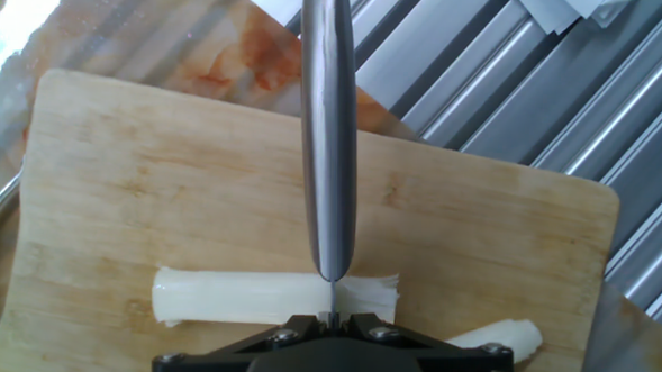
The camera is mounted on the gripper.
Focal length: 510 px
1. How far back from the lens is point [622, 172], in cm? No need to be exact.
Around 31 cm.
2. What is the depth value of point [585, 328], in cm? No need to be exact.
29 cm.
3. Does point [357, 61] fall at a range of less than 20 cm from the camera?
Nope.
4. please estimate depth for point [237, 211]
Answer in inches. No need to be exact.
Point [237, 211] sits about 11 in away.
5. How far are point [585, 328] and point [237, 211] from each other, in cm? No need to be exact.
Around 21 cm, point to point.
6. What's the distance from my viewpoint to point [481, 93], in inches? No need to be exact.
Somewhere near 12 in.
